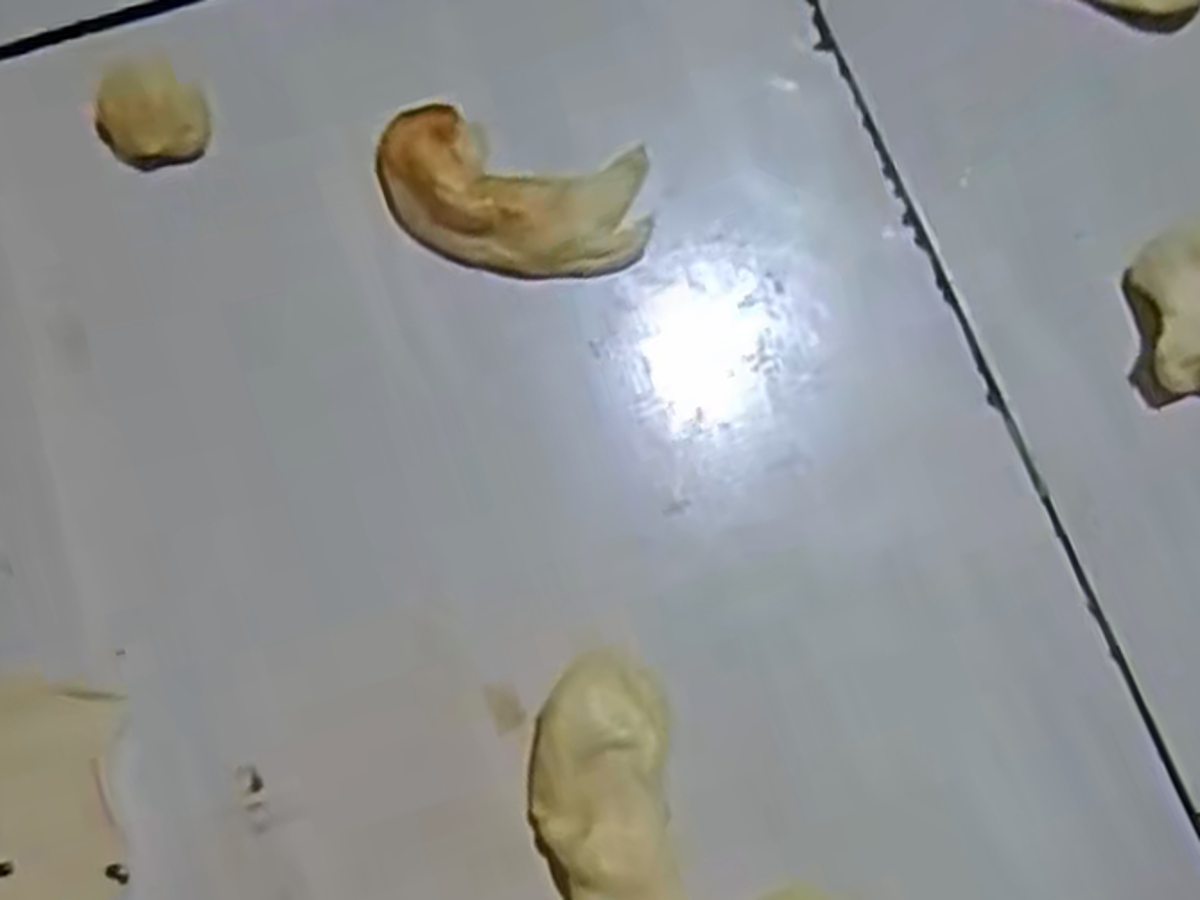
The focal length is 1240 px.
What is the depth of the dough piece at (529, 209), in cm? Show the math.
Edge pixels: (374, 167), (652, 228)
Physical size: about 9.3 cm
Size in the image = sqrt((652 - 374)^2 + (228 - 167)^2) = 285 px
Distance = focal length * physical size / size in the image = 1240 * 9.3 / 285 = 40.5 cm
